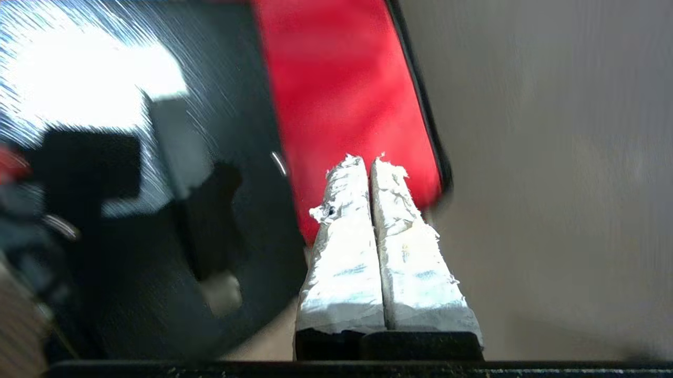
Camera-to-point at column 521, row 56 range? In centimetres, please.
The point at column 521, row 56 appears at a camera distance of 31.2 cm.
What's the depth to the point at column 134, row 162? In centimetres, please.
In camera coordinates, the point at column 134, row 162 has a depth of 22.9 cm.
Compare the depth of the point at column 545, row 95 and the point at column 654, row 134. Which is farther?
Comparing the point at column 545, row 95 with the point at column 654, row 134, the object at greater depth is the point at column 545, row 95.
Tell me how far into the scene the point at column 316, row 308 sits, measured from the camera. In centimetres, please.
From where the picture was taken, the point at column 316, row 308 is about 7.5 cm away.
